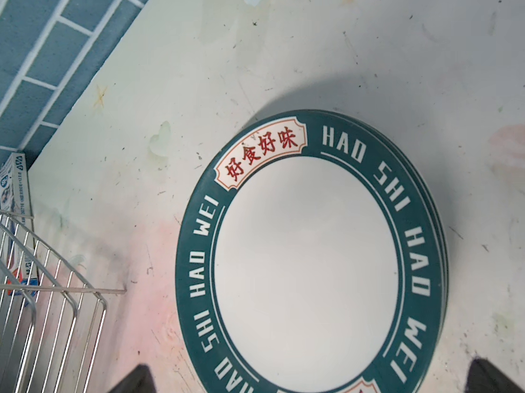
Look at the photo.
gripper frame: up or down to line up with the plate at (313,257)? down
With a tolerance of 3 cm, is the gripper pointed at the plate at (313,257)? no
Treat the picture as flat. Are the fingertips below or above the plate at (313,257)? below
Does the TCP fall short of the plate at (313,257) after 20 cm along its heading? no
